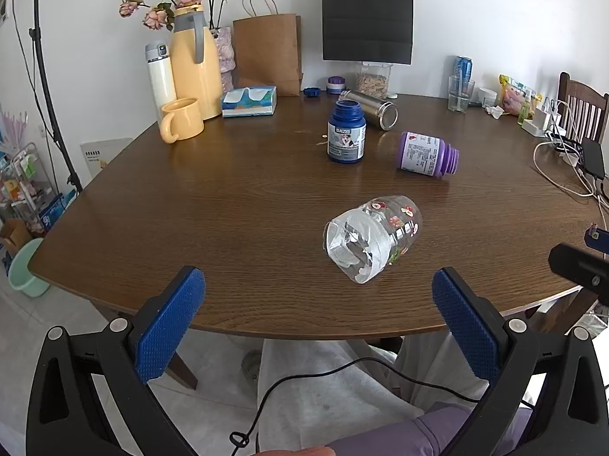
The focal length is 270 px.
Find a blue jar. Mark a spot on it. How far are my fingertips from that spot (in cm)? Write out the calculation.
Where the fingertips would meet: pixel (316, 260), depth ≈ 13.1 cm
Blue jar: pixel (347, 121), depth ≈ 41.5 cm
Forward = object depth − fingertip depth = 41.5 − 13.1 = 28.4 cm
Right of the fingertips ≈ 4.7 cm
Down from the fingertips ≈ -14.3 cm
Total distance = √(forward² + right² + down²) = √(28.4² + 4.7² + (-14.3)²) = 32.1 cm
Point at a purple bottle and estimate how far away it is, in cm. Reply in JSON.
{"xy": [427, 155], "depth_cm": 38.9}
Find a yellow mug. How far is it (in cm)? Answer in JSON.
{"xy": [182, 121], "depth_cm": 52.4}
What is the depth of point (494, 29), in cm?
66.9
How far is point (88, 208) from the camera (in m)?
0.35
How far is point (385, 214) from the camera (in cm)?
25.4
